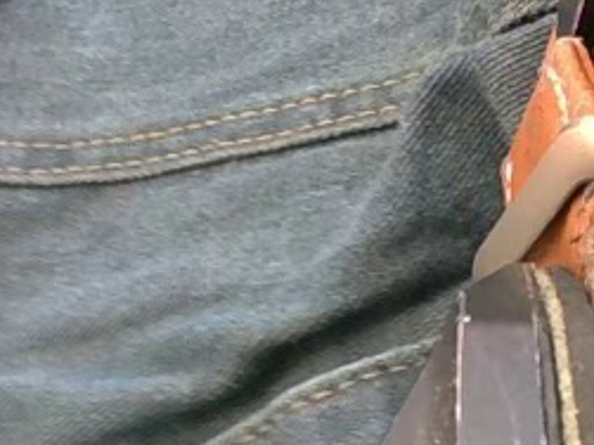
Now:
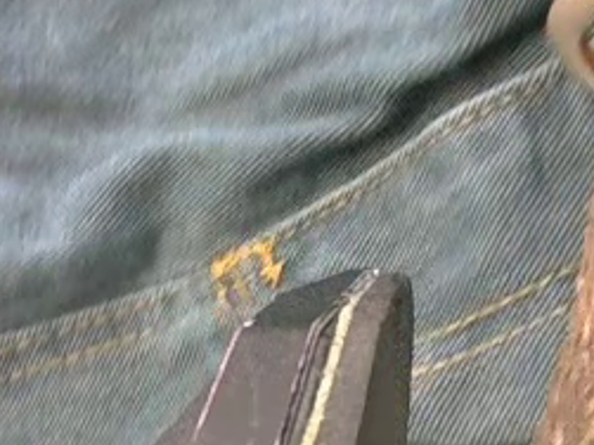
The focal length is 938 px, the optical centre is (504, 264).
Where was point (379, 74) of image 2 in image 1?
[239, 330]
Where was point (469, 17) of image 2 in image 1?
[345, 279]
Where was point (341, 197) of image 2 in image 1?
out of view
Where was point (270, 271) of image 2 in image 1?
out of view
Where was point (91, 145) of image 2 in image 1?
out of view
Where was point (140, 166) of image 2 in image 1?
out of view
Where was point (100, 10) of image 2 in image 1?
out of view
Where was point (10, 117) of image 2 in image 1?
out of view
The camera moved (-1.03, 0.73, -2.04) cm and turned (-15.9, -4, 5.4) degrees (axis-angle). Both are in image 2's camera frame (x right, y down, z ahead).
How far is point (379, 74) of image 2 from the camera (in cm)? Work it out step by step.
Same point in image 1: (239, 330)
Lens distortion: small
Without the rotation = (239, 330) rotated by (15.9, 4, -5.4) degrees = (300, 90)
Shift in x = 300 - 379 = -79 px
Pixels from centre = 300 - 504 = -204 px
Depth = (focal length × move right - pixels from centre × move ahead) / shift = (938 × (-1.03) - (-204) × (-2.04)) / (-79) = (-966.14 - 416.16) / (-79) = -1382.3 / (-79) = 17.5 cm
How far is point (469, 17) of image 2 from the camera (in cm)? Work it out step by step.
Same point in image 1: (345, 279)
Lens distortion: small
Without the rotation = (345, 279) rotated by (15.9, 4, -5.4) degrees = (398, 27)
Shift in x = 398 - 469 = -71 px
Pixels from centre = 398 - 504 = -106 px
Depth = (focal length × move right - pixels from centre × move ahead) / shift = (938 × (-1.03) - (-106) × (-2.04)) / (-71) = (-966.14 - 216.24) / (-71) = -1182.38 / (-71) = 16.7 cm
